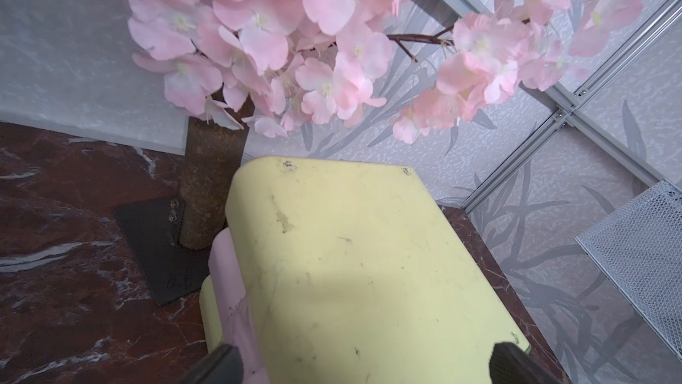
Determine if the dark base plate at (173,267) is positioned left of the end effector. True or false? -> true
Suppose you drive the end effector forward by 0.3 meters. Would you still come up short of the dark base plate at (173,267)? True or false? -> false
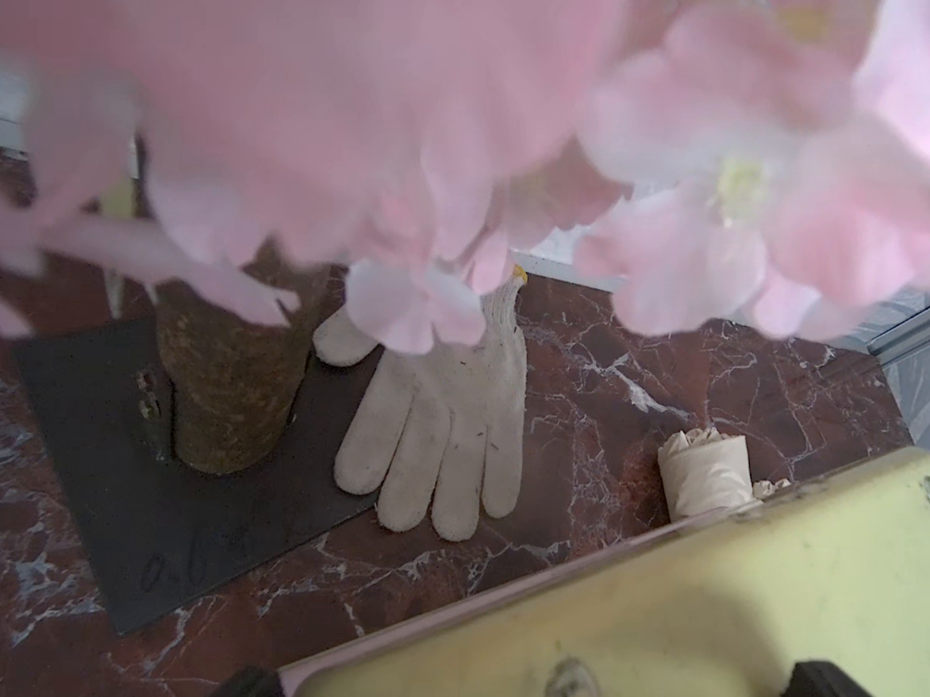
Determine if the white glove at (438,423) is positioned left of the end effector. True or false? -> true
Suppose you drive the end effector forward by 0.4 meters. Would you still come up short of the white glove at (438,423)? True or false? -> false
